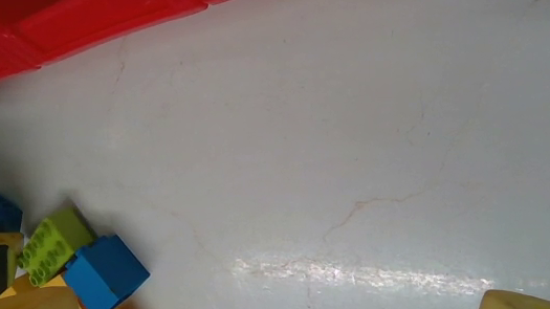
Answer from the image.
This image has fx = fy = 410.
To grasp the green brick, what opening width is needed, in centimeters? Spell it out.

Three centimetres

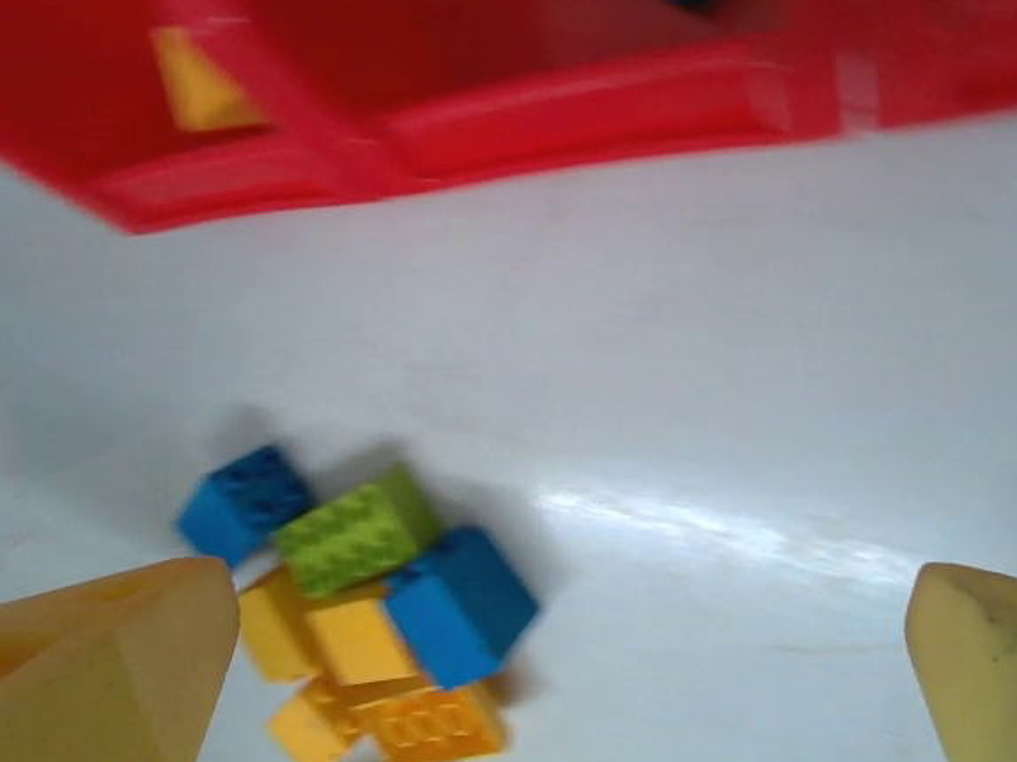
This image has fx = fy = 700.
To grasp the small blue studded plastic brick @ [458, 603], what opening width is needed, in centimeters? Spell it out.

Four centimetres

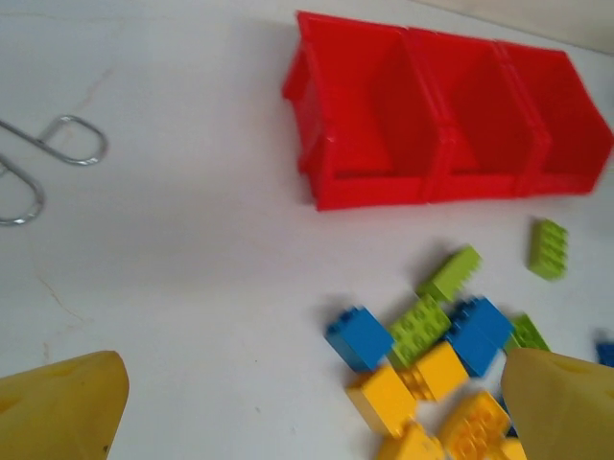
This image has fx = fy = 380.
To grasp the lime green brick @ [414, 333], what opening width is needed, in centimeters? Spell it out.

Three centimetres

